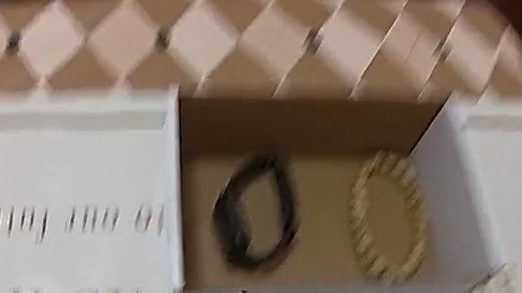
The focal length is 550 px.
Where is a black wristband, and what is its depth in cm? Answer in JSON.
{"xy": [229, 226], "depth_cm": 31.7}
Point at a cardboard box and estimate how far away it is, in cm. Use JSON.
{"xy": [323, 142], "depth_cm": 36.7}
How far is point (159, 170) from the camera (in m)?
0.362
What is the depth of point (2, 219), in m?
0.329
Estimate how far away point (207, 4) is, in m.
0.443
